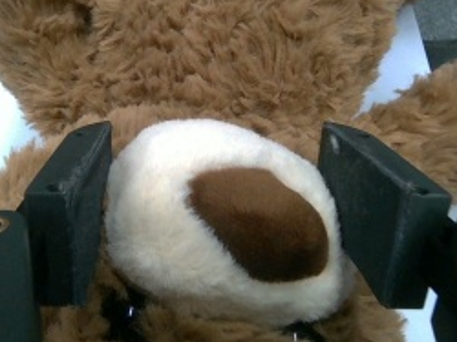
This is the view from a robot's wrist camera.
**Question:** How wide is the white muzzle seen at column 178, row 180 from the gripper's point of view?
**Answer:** Somewhere near 5.2 cm.

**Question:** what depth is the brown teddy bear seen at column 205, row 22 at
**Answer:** It's about 15.0 cm away.

